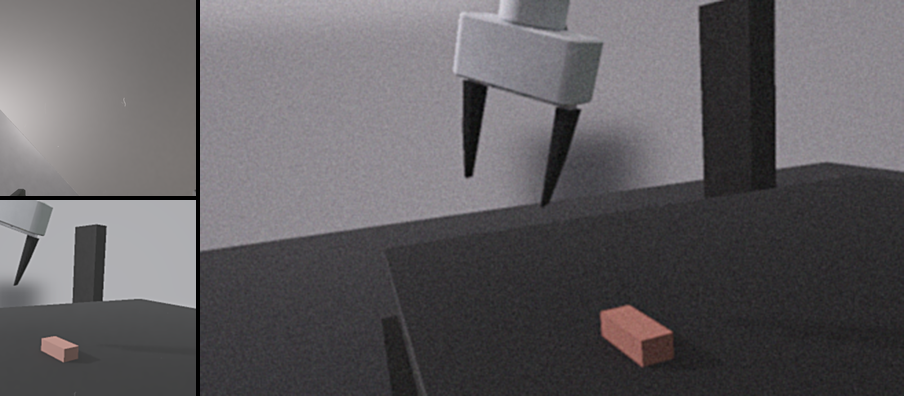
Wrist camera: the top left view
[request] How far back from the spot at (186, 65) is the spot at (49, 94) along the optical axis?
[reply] 5.7 centimetres farther.
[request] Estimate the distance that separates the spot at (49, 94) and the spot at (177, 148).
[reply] I'd say 15.8 centimetres.
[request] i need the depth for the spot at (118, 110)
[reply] Roughly 24.4 centimetres.
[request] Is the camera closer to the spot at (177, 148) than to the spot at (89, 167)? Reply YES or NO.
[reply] YES
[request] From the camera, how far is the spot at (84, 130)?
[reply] The spot at (84, 130) sits about 26.0 centimetres away.
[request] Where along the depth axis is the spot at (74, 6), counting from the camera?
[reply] Maybe 25.3 centimetres.
